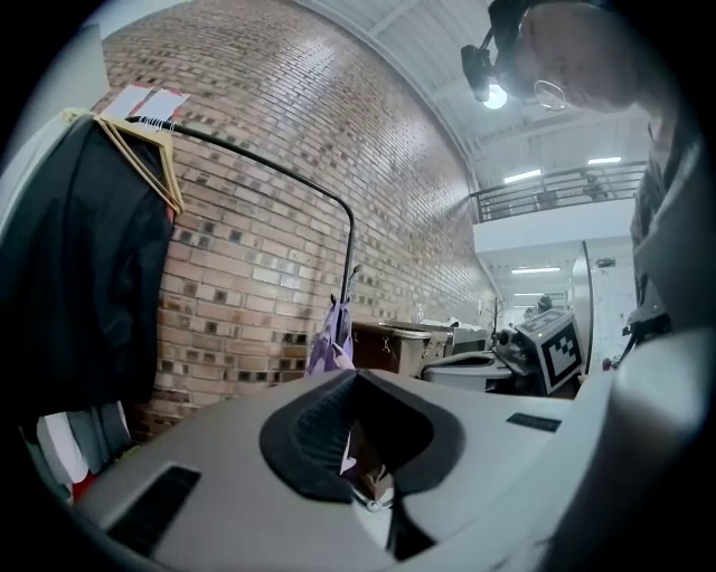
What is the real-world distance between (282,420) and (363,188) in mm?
1202

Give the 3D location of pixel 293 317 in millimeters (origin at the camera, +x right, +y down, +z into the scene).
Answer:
(-295, 147, 723)

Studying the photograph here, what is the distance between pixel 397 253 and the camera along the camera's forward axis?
4.050 feet

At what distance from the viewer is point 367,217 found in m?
1.044

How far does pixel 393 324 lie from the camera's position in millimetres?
1024

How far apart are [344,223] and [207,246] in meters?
0.671

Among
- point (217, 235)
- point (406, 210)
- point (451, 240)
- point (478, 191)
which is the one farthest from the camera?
point (478, 191)

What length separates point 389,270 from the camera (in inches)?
45.82

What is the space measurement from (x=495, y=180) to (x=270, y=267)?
6246 mm

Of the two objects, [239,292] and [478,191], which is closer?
[239,292]

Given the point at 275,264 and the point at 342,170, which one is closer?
the point at 275,264

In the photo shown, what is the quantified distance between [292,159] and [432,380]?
103.1 centimetres

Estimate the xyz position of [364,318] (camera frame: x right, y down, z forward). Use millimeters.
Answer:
(28, 202, 993)

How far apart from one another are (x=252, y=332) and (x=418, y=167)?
212.5cm

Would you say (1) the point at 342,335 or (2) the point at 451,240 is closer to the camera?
(1) the point at 342,335

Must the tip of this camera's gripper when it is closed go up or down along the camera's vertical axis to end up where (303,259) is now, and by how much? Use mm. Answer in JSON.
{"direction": "up", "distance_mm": 173}

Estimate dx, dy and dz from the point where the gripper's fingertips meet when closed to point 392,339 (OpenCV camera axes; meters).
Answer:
(0.121, 0.161, 0.536)

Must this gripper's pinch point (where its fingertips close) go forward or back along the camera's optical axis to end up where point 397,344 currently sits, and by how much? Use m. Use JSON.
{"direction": "forward", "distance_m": 0.516}

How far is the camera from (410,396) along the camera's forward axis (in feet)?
0.239

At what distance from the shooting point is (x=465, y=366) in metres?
0.170

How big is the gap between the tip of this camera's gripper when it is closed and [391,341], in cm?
57.8

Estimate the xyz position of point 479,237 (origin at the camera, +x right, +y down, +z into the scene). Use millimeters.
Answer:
(2417, -967, 2932)

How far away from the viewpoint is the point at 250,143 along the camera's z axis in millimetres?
574

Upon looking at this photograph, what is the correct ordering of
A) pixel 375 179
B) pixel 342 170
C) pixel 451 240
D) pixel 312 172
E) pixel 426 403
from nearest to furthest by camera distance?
pixel 426 403 → pixel 312 172 → pixel 342 170 → pixel 375 179 → pixel 451 240

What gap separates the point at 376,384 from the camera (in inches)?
3.43

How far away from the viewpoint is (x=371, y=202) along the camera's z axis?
3.537 ft

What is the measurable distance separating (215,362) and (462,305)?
2.698 m
